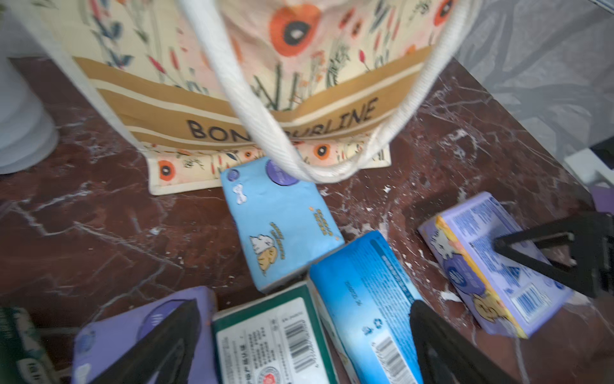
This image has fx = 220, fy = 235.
In the camera image, the deep blue soft pack at pixel <362, 300> is absent from which side of the lilac soft pack at pixel <127, 328>: right or left?
Answer: Left
If the gripper closed right now aiming at the lilac soft pack at pixel <127, 328>, on which side of the gripper, from the camera's view, would the lilac soft pack at pixel <127, 328> be left behind, left or right?
Answer: Left
Is the deep blue soft pack at pixel <362, 300> inside a full-height crop that spans from the image's left edge to the gripper?
Answer: No
